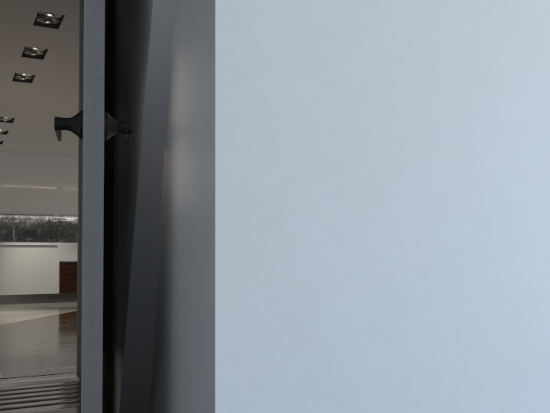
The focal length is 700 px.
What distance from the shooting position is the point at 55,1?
522 cm

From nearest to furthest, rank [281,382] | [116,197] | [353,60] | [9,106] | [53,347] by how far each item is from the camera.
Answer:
[281,382] < [353,60] < [116,197] < [53,347] < [9,106]

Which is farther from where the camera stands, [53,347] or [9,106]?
[9,106]

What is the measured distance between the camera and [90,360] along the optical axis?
1457 mm

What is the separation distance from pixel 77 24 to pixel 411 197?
5.17 meters

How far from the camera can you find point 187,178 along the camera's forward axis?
126 centimetres

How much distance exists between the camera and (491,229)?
105cm

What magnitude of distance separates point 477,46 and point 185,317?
26.8 inches

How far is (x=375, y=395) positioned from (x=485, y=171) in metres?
0.38

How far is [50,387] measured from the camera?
3.92 m

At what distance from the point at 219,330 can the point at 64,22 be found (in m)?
5.20

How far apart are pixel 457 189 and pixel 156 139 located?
0.91 meters

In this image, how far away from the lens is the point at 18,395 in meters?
3.71

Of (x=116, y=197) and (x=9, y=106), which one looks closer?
(x=116, y=197)

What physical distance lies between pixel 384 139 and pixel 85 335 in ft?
2.58

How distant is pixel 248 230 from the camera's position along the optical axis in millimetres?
950

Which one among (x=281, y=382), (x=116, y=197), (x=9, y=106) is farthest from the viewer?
(x=9, y=106)

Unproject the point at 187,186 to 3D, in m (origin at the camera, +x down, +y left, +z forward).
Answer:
(-0.03, 0.15, 1.26)

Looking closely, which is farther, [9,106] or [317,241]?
[9,106]

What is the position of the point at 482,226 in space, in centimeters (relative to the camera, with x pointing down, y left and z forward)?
(3, -32, 104)

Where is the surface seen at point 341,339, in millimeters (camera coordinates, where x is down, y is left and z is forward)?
(187, -94, 972)

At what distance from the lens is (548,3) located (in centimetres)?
110

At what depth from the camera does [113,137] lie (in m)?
2.42
